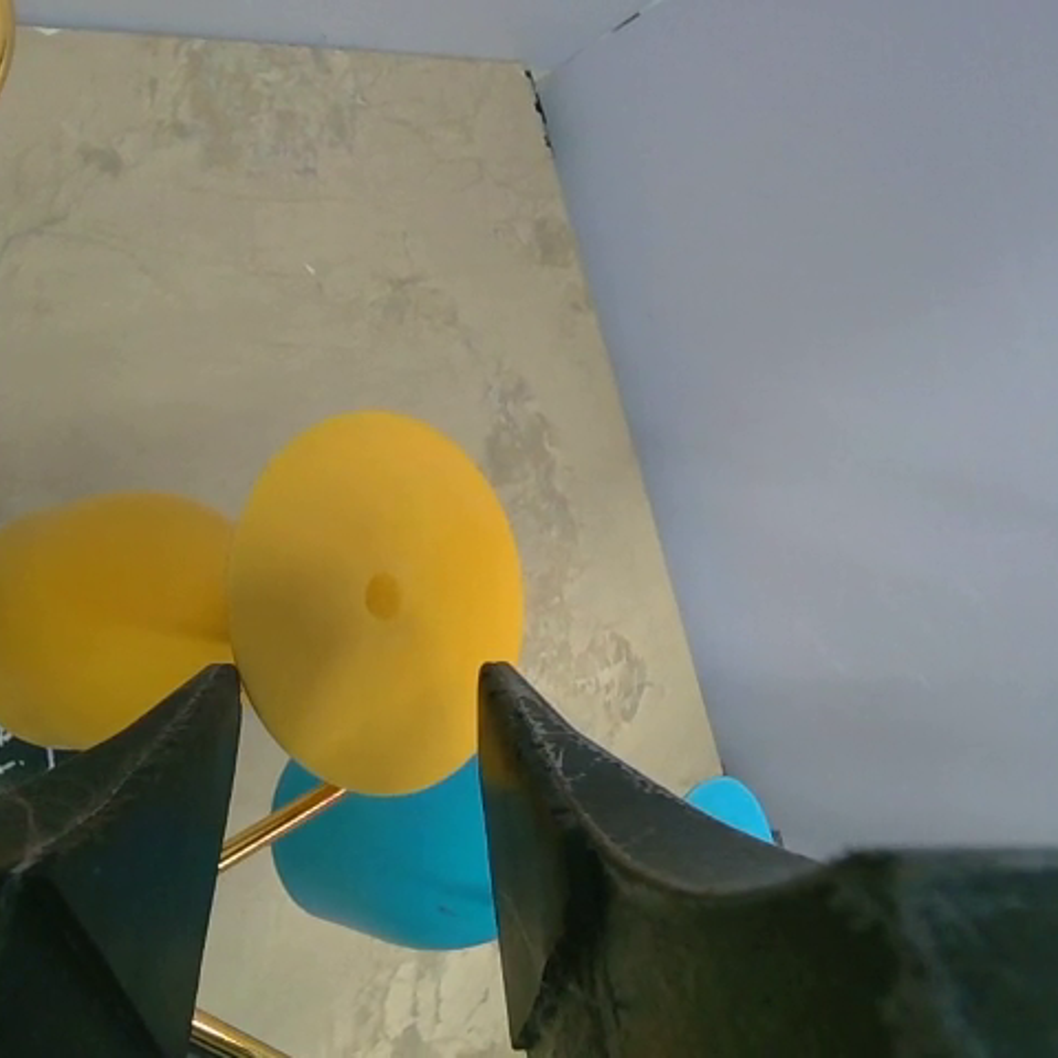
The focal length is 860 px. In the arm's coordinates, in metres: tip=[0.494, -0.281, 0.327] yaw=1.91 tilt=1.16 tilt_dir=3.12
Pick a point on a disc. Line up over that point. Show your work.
Disc: at (373, 571)
Going straight down, the gripper lands at: (327, 681)
Gap right in the image ≈ 0.008 m
Gap up in the image ≈ 0.020 m
Image right, in the arm's axes = (cos(yaw), sin(yaw)) = (cos(1.91), sin(1.91)) = (-0.333, 0.943)
Image up, in the arm's axes = (-sin(yaw), cos(yaw)) = (-0.943, -0.333)
Move = gap right × image right + gap up × image up = 0.008 × (-0.333, 0.943) + 0.020 × (-0.943, -0.333) = (-0.022, 0.001) m
Target = tip + move = (0.494, -0.281) + (-0.022, 0.001) = (0.472, -0.280) m
Distance to move = √((-0.022)² + 0.001²) = 0.022 m
Already lined up (within 0.02 m)? 0.022 ≥ 0.02, so no
